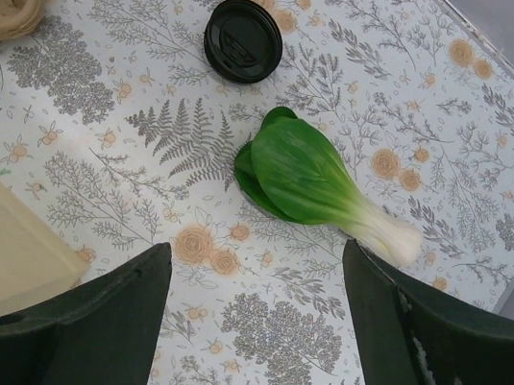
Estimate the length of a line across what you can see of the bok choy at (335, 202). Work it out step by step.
Physical span ≈ 22.8 cm
Opposite edges: (252, 140), (412, 261)
Apparent span = sqrt((412 - 252)^2 + (261 - 140)^2) = 201 px
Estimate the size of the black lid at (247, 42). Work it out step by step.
Physical span ≈ 9.2 cm
Opposite edges: (206, 29), (281, 54)
Apparent span = sqrt((281 - 206)^2 + (54 - 29)^2) = 79 px
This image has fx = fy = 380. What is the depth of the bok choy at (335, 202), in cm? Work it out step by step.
Distance = focal length * physical span / apparent span = 380 * 22.8 / 201 = 43.1 cm
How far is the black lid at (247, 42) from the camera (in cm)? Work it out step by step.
Distance = focal length * physical span / apparent span = 380 * 9.2 / 79 = 44.3 cm
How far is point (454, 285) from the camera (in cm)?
50.0
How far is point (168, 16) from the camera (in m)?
0.447
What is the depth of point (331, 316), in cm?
46.3
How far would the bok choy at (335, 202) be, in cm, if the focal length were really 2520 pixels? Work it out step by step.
Distance = focal length * physical span / apparent span = 2520 * 22.8 / 201 = 285.9 cm
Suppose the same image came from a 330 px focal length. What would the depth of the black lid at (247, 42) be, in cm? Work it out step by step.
Distance = focal length * physical span / apparent span = 330 * 9.2 / 79 = 38.4 cm
